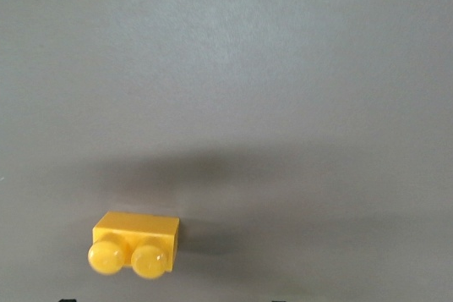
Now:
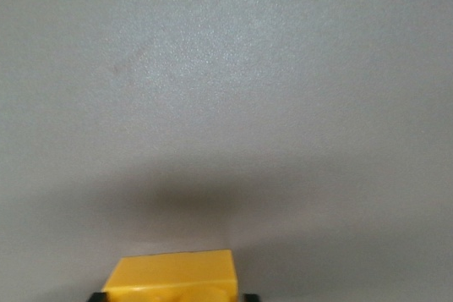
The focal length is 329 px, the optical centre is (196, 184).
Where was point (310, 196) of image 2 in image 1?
[236, 190]
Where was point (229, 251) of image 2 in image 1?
[178, 219]
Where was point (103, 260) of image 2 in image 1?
[97, 211]
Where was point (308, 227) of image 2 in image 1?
[233, 209]
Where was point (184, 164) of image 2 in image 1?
[157, 157]
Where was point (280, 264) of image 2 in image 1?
[211, 230]
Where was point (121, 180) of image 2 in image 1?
[115, 162]
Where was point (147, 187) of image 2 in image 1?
[131, 168]
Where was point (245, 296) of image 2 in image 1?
on the gripper
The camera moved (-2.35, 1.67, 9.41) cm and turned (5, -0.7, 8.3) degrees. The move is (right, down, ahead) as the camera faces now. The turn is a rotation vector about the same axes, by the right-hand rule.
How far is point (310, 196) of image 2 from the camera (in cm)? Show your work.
In image 1: (236, 190)
Lens distortion: small
With the camera's turn undone = (236, 190) rotated by (-5, 0.7, -8.3) degrees = (243, 213)
Disparity in x = 243 - 310 = -67 px
Pixels from centre = 243 - 196 = 47 px
Depth = (focal length * move right - pixels from centre * move ahead) / disparity = (329 * (-2.35) - 47 * 9.41) / (-67) = (-773.15 - 442.27) / (-67) = -1215.42 / (-67) = 18.1 cm
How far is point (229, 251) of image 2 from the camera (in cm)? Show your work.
In image 1: (178, 219)
Lens distortion: small
With the camera's turn undone = (178, 219) rotated by (-5, 0.7, -8.3) degrees = (189, 250)
Disparity in x = 189 - 229 = -40 px
Pixels from centre = 189 - 196 = -7 px
Depth = (focal length * move right - pixels from centre * move ahead) / disparity = (329 * (-2.35) - (-7) * 9.41) / (-40) = (-773.15 - (-65.87)) / (-40) = -707.28 / (-40) = 17.7 cm
